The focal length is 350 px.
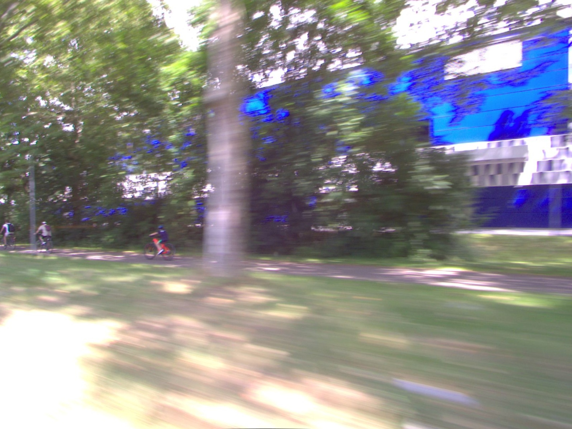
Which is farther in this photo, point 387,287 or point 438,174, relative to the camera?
point 438,174

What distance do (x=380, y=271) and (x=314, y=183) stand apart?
442 centimetres

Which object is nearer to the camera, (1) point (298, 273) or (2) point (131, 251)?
(1) point (298, 273)

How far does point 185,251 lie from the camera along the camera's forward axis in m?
19.6

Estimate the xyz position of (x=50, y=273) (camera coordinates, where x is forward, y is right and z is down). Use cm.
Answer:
(783, -548, 132)

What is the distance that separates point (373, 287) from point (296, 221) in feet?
28.3

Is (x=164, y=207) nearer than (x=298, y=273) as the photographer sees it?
No

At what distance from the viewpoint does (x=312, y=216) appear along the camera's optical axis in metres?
16.8

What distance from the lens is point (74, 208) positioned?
28.5 meters

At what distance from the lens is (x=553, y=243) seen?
18.8 meters

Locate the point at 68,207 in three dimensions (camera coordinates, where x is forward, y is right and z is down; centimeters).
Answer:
(2505, -1609, -48)

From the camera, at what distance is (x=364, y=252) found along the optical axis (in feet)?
50.3

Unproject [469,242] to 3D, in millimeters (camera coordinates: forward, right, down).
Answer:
(20213, 10208, 1521)

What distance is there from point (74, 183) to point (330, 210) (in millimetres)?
18592

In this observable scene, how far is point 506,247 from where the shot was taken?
752 inches

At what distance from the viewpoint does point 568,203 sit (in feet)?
81.0

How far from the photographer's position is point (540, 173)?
2543 centimetres

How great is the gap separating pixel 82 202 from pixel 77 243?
3.10 m

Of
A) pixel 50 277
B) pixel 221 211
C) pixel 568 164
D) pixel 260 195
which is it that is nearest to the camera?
pixel 221 211

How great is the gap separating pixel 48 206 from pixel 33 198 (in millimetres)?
5363

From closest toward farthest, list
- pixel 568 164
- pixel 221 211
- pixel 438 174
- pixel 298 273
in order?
pixel 221 211 → pixel 298 273 → pixel 438 174 → pixel 568 164

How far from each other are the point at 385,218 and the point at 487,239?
7.91 metres

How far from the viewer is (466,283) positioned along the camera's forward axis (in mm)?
9315
